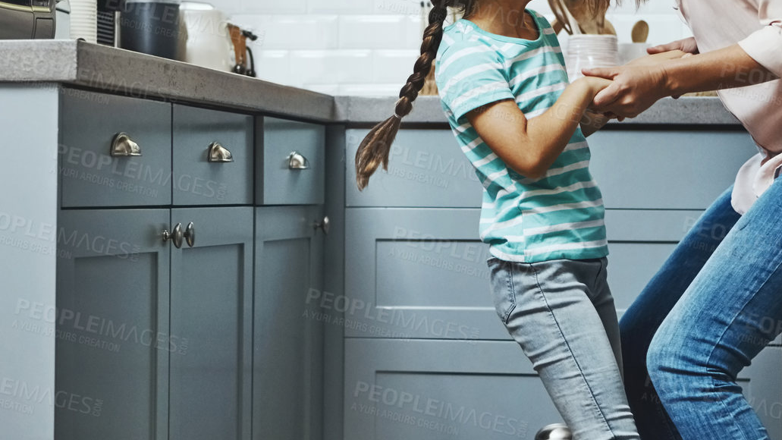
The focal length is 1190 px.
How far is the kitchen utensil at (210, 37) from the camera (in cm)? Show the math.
Opposite edges: (206, 3), (206, 68)
True size ≈ 12.7 cm
Apparent size = 68 - 3 = 65 px
Distance = focal length * true size / apparent size = 1190 * 12.7 / 65 = 232.5 cm
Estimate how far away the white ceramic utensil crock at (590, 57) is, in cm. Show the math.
Opposite edges: (566, 57), (618, 57)
True size ≈ 10.9 cm
Apparent size = 618 - 566 = 52 px
Distance = focal length * true size / apparent size = 1190 * 10.9 / 52 = 249.4 cm
